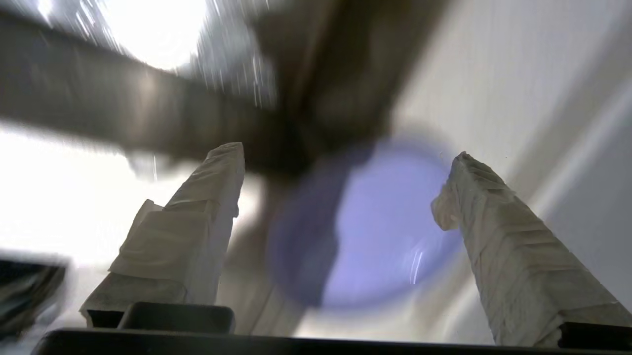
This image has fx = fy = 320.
Question: Would you say the spot at (64, 174) is behind the spot at (332, 224), depth-wise, from the camera's view?
A) No B) Yes
Answer: A) No

Question: Find the distance between the spot at (66, 167) and the spot at (332, 224).
A) 423mm B) 203mm C) 293mm D) 141mm
Answer: B) 203mm

Question: Guess how far the spot at (399, 272) is from the lens.
A) 340mm B) 634mm C) 183mm D) 98mm
Answer: A) 340mm

Question: How far is the spot at (351, 292) located from the spot at (64, 174)?
A) 478mm B) 270mm C) 152mm
Answer: B) 270mm

Question: The spot at (409, 127) closer than 160mm to the lens?
A) Yes B) No
Answer: B) No

